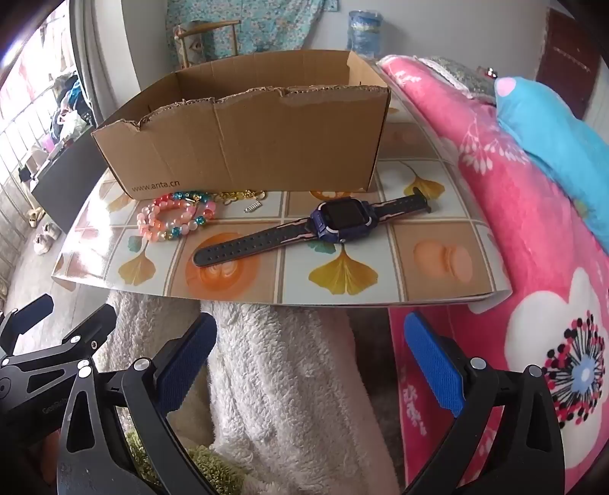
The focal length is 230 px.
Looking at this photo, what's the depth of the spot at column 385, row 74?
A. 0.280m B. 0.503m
B.
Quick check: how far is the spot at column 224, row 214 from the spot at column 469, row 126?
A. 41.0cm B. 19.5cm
A.
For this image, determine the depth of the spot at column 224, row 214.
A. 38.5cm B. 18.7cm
B.
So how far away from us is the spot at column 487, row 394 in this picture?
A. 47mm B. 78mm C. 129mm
A.
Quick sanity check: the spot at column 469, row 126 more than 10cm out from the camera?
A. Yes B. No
A.
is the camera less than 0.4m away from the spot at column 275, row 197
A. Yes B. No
A.
